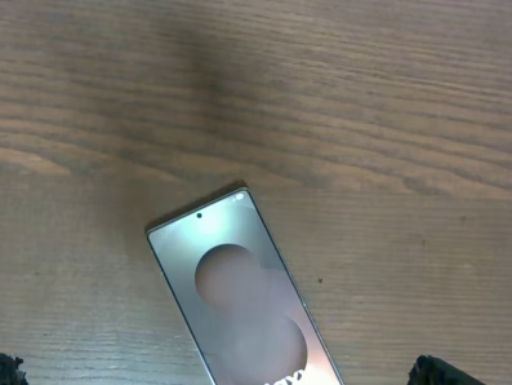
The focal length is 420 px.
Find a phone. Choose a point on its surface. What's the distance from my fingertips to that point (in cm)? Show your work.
Where the fingertips would meet: pixel (214, 381), depth ≈ 9.5 cm
Phone: pixel (262, 350), depth ≈ 27.2 cm
Forward = object depth - fingertip depth = 27.2 - 9.5 = 17.7 cm
Right of the fingertips ≈ 2.9 cm
Down from the fingertips ≈ 4.3 cm
Distance = √(forward² + right² + down²) = √(17.7² + 2.9² + 4.3²) = 18.4 cm
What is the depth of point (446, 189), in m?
0.315
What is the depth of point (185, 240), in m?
0.274
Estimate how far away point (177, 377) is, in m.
0.273
